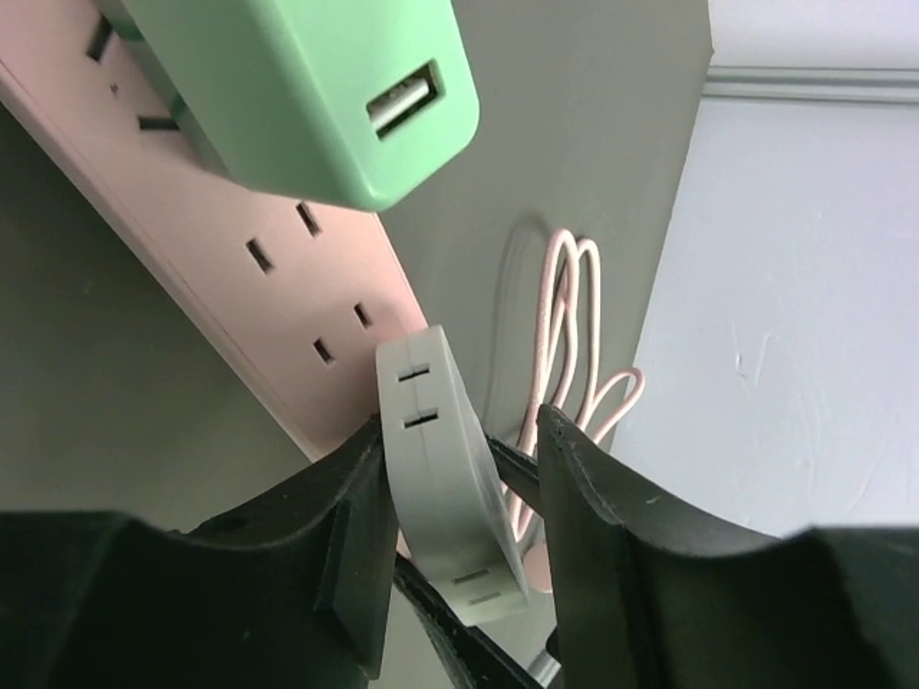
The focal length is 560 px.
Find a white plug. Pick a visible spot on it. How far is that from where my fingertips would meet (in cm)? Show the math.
Where the fingertips would meet: pixel (470, 417), depth ≈ 14.9 cm
White plug: pixel (445, 484), depth ≈ 11.4 cm
Ahead = object depth - fingertip depth = 11.4 - 14.9 = -3.5 cm
Right of the fingertips ≈ -0.5 cm
Down from the fingertips ≈ 0.9 cm
Straight-line distance = √(ahead² + right² + down²) = √((-3.5)² + (-0.5)² + 0.9²) = 3.6 cm
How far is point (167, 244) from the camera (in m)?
0.097
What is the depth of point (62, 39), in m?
0.078
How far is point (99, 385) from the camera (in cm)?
12.3
